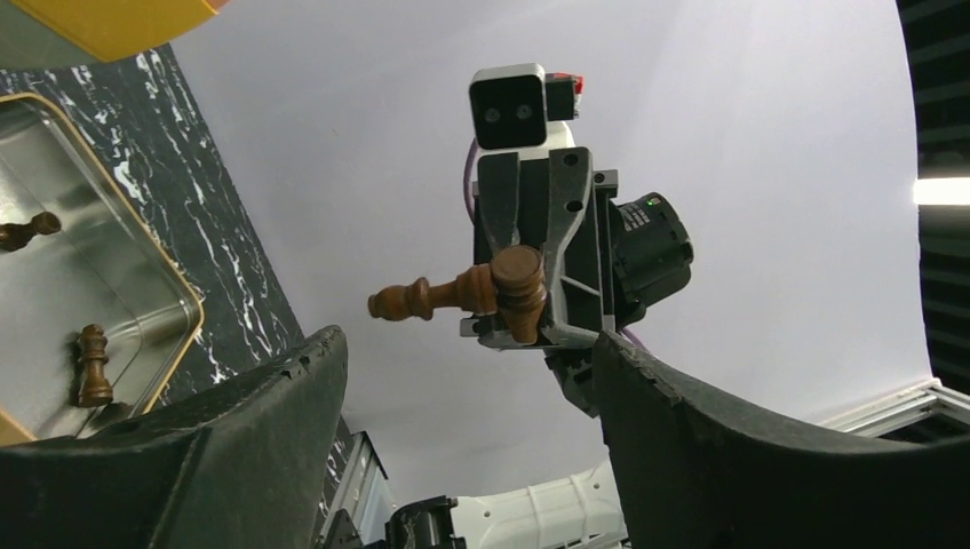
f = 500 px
In this picture, the small brown pawn at (95, 395) is left of the gripper or right?
left

What forward distance along the gripper's axis separates the fingertips from the small brown pawn at (95, 395) (inches)? No need to be exact. Digits only.
2

